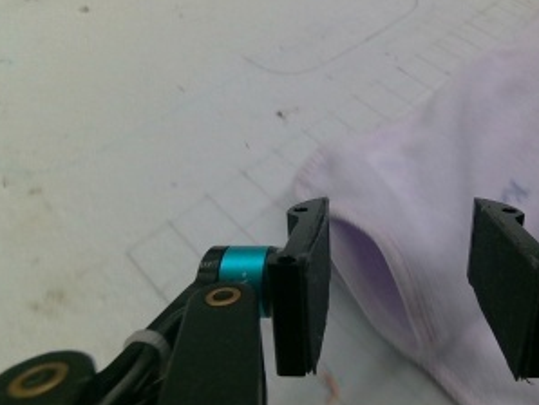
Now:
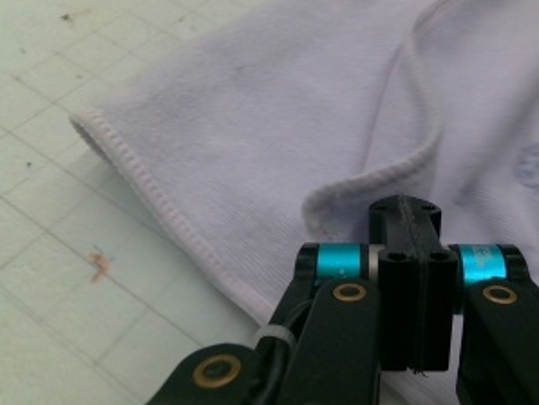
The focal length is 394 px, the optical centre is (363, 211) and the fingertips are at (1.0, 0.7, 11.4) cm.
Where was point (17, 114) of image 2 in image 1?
[247, 212]
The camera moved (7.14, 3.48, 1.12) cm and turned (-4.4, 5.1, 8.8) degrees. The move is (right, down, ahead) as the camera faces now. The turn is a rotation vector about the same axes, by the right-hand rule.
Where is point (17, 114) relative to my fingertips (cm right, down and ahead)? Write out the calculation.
In image 1: (247, 212)
Lens distortion: small
Corrected for the turn = (247, 212) rotated by (4.4, -5.1, -8.8) degrees = (207, 202)
Shift in x = 207 − 17 = 190 px
Pixels from centre = 207 − 363 = -156 px
Depth = (focal length × move right − pixels from centre × move ahead) / shift = (394 × 7.14 − (-156) × 1.12) / 190 = (2813.16 − (-174.72)) / 190 = 2987.88 / 190 = 15.7 cm
Right of the camera ≈ -14.0 cm
Down from the camera ≈ -3.9 cm
Offset = (right, down, depth) − fingertips = (-14.0, -3.9, 15.7) − (1.0, 0.7, 11.4) = (-15.0, -4.6, 4.3) cm
Between the fingers? no
